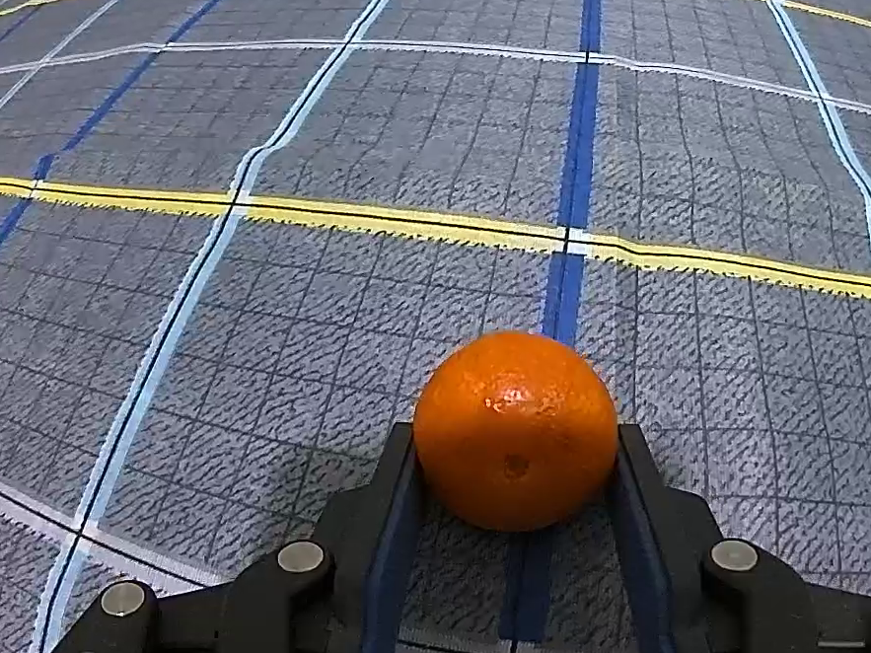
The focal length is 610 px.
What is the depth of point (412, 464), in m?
0.10
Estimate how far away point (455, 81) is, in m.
0.22
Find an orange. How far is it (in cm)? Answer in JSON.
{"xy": [517, 406], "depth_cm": 9.9}
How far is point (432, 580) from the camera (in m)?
0.11
